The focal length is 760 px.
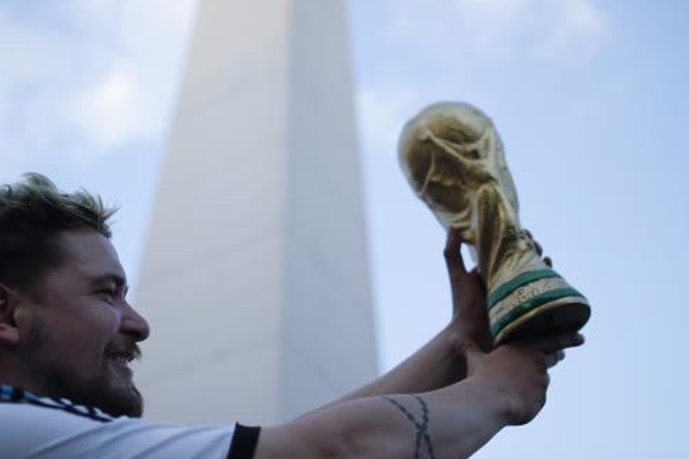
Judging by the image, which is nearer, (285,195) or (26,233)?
(26,233)

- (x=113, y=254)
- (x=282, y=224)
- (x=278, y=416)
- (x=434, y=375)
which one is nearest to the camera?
(x=113, y=254)

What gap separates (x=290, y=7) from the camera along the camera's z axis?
17.7 ft

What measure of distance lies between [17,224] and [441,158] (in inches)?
28.5

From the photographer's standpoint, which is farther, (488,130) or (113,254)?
(488,130)

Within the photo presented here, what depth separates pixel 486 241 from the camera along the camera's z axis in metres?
1.25

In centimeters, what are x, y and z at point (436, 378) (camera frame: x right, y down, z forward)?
(14, 23, 123)

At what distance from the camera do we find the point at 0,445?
675 millimetres

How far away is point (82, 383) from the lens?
2.91 feet

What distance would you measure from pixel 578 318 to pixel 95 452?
0.68m

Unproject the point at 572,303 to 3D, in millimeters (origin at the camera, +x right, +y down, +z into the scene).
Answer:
(306, 98, 1055)

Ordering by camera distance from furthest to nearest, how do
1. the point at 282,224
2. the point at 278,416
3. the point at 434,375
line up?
the point at 282,224
the point at 278,416
the point at 434,375

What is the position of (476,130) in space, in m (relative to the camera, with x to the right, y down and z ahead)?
(0.24, -0.18, 1.39)

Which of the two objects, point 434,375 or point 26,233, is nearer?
point 26,233

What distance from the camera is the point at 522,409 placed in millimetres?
976

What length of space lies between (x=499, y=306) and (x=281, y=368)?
7.77ft

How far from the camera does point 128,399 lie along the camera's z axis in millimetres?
915

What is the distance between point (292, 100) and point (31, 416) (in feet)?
13.5

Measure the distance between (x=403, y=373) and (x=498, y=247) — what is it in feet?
0.83

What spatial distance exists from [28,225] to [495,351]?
2.13ft

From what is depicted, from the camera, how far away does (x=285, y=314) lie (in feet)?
11.8

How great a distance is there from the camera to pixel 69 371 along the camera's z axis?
2.91 feet

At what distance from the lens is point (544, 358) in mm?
1065
